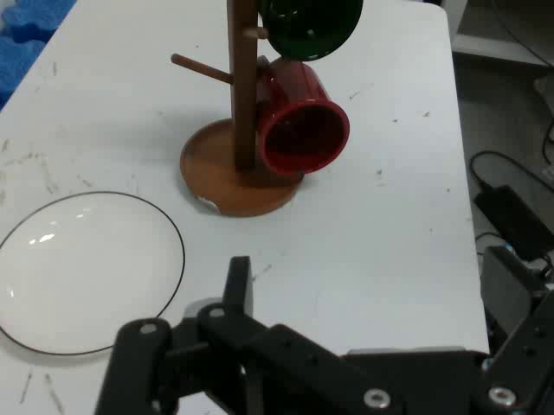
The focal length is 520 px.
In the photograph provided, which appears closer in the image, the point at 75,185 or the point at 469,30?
the point at 75,185

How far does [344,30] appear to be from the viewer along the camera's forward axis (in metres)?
0.468

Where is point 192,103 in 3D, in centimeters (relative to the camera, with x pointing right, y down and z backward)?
(-11.3, -13.8, -69.6)

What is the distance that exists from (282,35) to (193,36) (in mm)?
339

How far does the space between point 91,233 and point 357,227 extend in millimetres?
286

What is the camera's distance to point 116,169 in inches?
24.32

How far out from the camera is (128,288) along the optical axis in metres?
0.515

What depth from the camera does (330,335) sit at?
50.2 centimetres

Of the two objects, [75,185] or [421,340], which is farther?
[75,185]

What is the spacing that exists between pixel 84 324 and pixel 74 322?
10mm

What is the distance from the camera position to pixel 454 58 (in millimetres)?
1705

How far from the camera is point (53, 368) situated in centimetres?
46.7

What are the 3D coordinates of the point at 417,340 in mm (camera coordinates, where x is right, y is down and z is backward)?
(134, 128, -505)

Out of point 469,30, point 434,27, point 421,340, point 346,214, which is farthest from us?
point 469,30

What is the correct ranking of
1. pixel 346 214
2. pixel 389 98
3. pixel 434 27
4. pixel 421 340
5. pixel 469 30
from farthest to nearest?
pixel 469 30
pixel 434 27
pixel 389 98
pixel 346 214
pixel 421 340

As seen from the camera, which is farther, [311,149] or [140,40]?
[140,40]

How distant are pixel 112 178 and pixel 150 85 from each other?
0.558 feet

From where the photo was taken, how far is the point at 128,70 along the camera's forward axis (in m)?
0.729

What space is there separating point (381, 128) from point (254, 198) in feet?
0.702

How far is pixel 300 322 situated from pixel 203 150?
0.789 feet

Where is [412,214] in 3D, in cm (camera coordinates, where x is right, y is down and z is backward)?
(15.4, 0.9, -60.0)

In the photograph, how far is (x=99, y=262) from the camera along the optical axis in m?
0.532

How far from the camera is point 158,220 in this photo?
21.56 inches
